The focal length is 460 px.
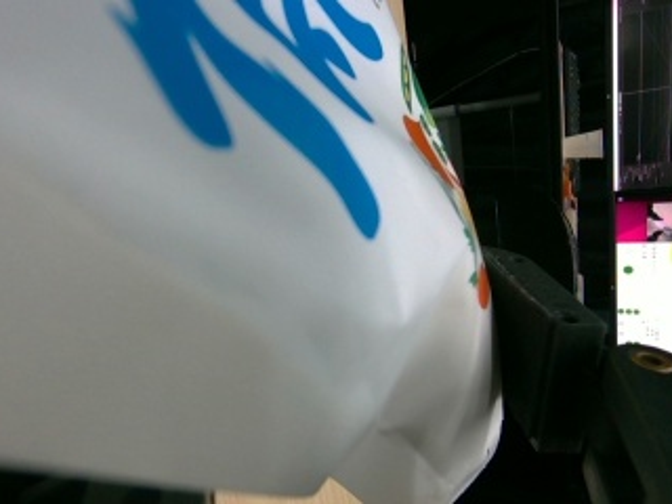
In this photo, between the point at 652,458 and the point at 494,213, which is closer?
the point at 652,458

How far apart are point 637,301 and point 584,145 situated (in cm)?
54.3

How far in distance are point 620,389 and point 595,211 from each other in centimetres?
157.9

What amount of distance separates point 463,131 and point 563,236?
751 mm

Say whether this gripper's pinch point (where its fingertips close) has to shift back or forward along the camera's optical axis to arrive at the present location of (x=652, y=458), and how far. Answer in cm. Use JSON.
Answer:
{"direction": "back", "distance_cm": 5.7}

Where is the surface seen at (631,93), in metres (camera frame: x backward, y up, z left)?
(-1.302, 0.457, -0.851)

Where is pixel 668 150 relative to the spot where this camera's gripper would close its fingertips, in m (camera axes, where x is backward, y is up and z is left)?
(-1.189, 0.300, -0.950)

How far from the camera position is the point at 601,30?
4.374 feet

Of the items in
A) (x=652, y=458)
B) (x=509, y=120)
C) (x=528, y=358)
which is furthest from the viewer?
(x=509, y=120)

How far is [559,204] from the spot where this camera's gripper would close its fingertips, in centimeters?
110.6

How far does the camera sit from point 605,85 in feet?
4.37

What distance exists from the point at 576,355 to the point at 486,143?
5.441ft

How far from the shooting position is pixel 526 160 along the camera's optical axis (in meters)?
1.57

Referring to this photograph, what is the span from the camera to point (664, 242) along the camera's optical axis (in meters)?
1.34

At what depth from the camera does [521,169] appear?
159.1 cm

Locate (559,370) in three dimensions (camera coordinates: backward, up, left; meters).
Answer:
(-0.075, -0.020, -0.037)

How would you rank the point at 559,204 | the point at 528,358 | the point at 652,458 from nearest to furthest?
1. the point at 652,458
2. the point at 528,358
3. the point at 559,204

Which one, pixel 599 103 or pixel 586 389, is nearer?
pixel 586 389

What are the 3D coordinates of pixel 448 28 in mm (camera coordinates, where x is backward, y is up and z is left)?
(-1635, 806, -405)

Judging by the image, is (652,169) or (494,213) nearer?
(494,213)

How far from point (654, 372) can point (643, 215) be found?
1.56 m

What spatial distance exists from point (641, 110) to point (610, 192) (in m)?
0.25

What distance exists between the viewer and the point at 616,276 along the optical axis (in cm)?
141.7

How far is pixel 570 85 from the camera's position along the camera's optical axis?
1.31 m

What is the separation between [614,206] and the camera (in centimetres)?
137.8

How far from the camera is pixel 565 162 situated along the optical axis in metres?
1.14
